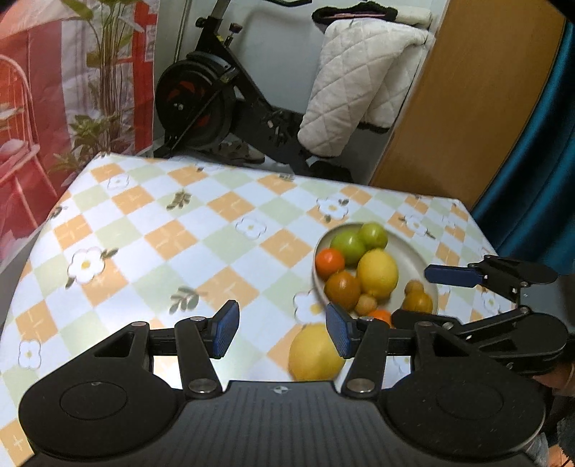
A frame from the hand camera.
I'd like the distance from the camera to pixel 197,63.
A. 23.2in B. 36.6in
B.
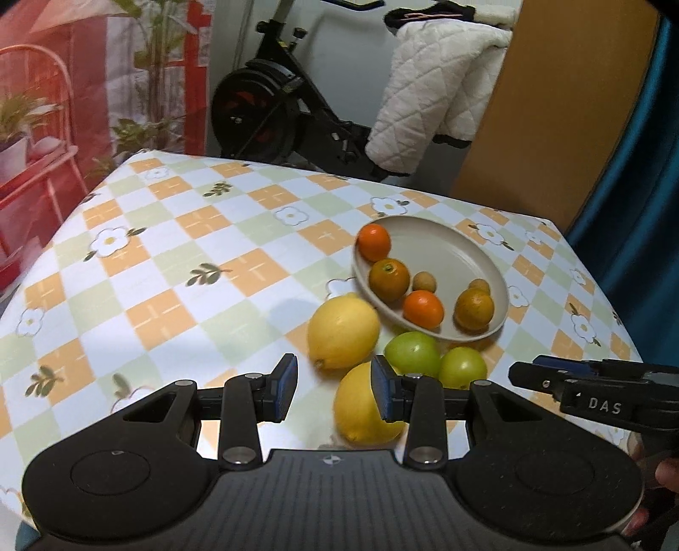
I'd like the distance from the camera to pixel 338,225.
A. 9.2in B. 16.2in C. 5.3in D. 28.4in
B.
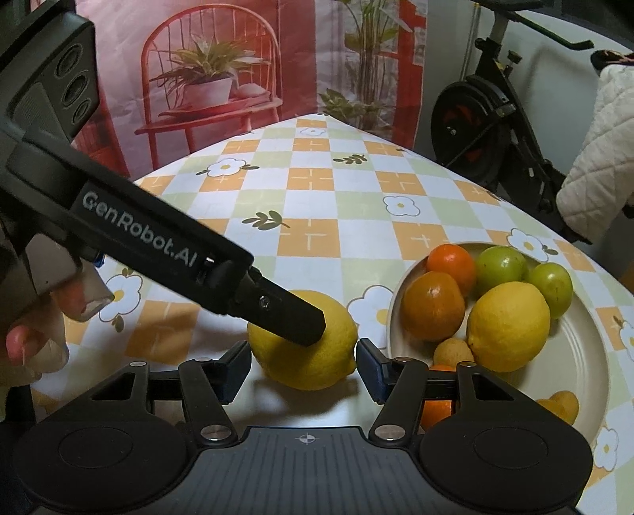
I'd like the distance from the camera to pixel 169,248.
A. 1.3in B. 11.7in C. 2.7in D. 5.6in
C.
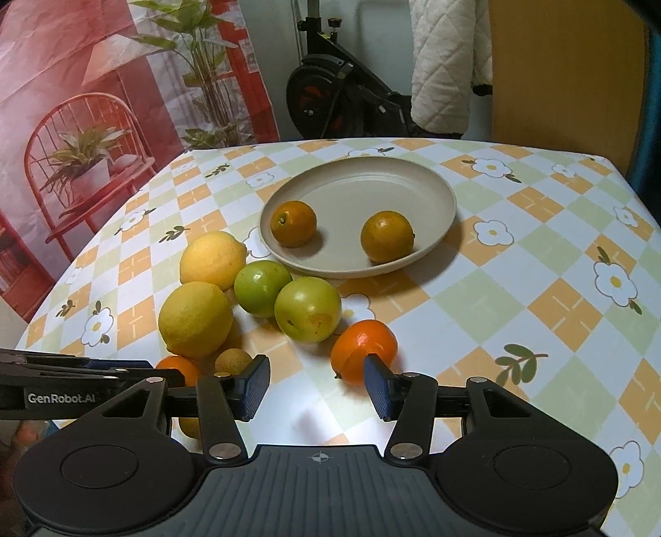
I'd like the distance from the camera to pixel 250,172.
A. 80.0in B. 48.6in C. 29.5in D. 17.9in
D.
